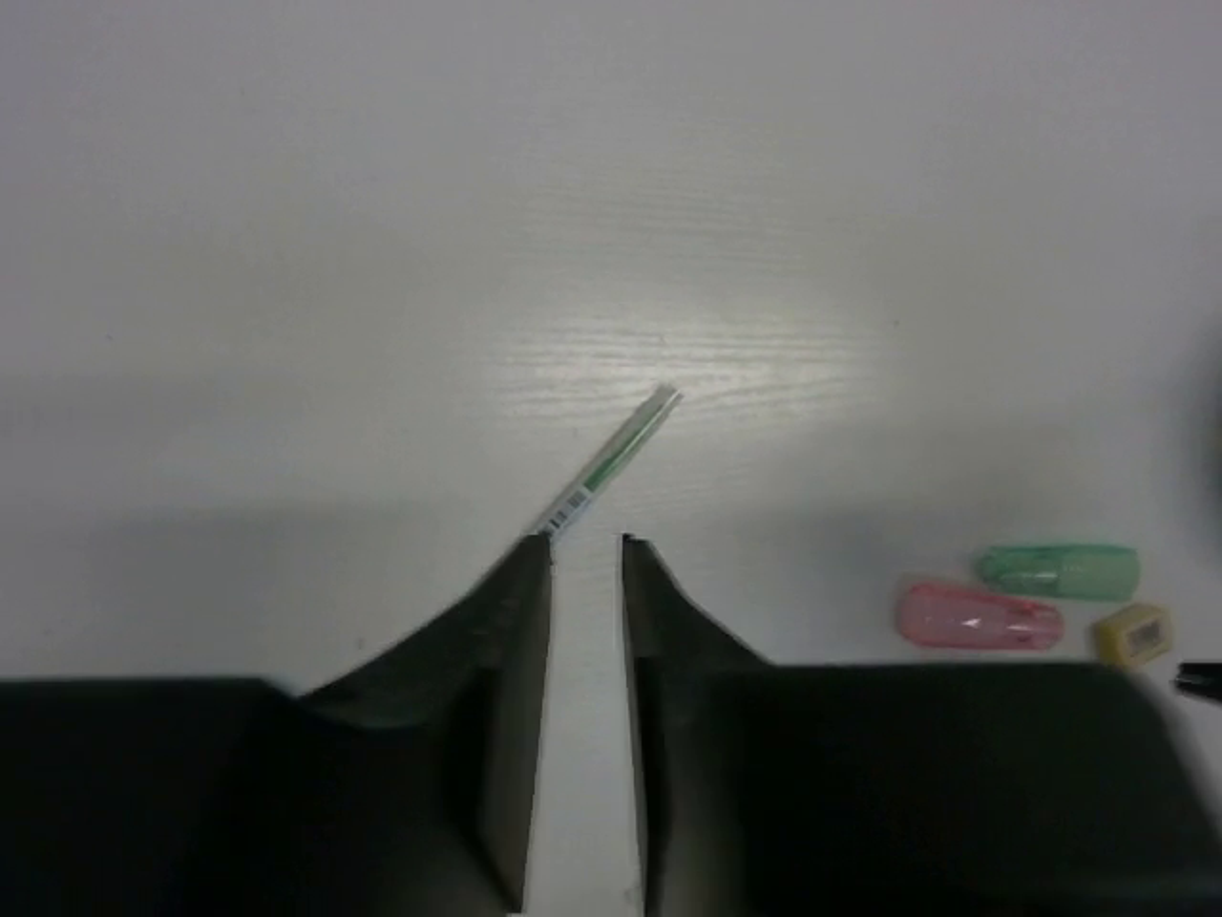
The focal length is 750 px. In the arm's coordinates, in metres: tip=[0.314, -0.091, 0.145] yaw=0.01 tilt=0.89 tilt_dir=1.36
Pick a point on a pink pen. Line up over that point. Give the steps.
Pink pen: at (951, 616)
Going straight down, the gripper lands at: (502, 506)
Gap right in the picture ≈ 0.193 m
Gap up in the picture ≈ -0.054 m
Picture right, in the arm's axes = (cos(yaw), sin(yaw)) = (cos(0.01), sin(0.01)) = (1.000, 0.010)
Picture up, in the arm's axes = (-sin(yaw), cos(yaw)) = (-0.010, 1.000)
Move = gap right * picture right + gap up * picture up = 0.193 * (1.000, 0.010) + (-0.054) * (-0.010, 1.000) = (0.194, -0.052) m
Goal = tip + move = (0.314, -0.091) + (0.194, -0.052) = (0.508, -0.143) m
Length of the move = sqrt(0.194^2 + (-0.052)^2) = 0.201 m
Already lined up (within 0.02 m)? 0.201 >= 0.02, so no
